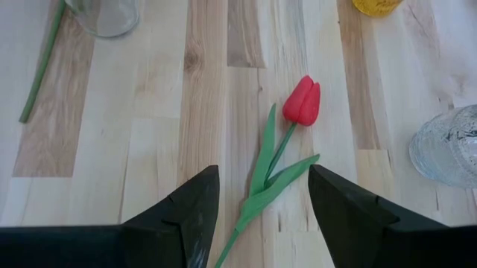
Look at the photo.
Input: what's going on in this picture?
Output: a red tulip with green leaves is lying on a wooden surface in front of a gripper, with some clear glass items near the edges.
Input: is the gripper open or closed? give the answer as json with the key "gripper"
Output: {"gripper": "open"}
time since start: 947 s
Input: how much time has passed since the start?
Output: 947 seconds have passed since the start.
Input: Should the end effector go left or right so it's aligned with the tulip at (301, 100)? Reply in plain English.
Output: It's right for the tulip at (301, 100).
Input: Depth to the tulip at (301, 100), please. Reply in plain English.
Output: Approximately 21.6 cm.
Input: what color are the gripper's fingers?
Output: black
